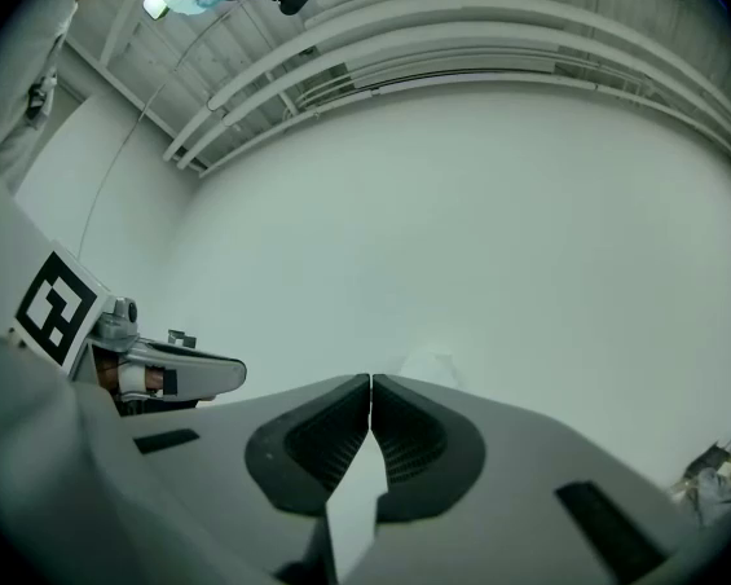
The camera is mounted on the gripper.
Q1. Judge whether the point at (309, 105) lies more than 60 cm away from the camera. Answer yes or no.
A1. yes

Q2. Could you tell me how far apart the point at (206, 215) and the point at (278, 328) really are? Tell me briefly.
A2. My estimate is 125.9 cm.

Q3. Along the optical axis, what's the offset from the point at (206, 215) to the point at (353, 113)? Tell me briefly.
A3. -26.8 cm.

